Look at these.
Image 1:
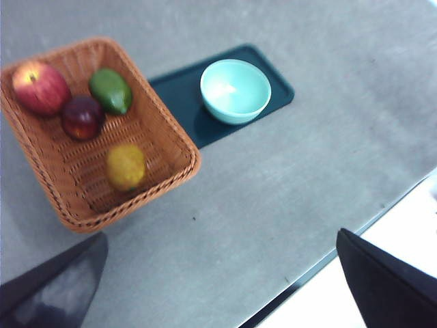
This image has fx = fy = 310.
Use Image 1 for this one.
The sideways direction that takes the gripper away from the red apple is right.
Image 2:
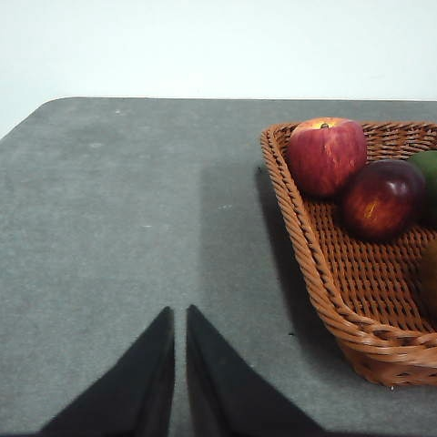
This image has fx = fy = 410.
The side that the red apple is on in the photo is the right.
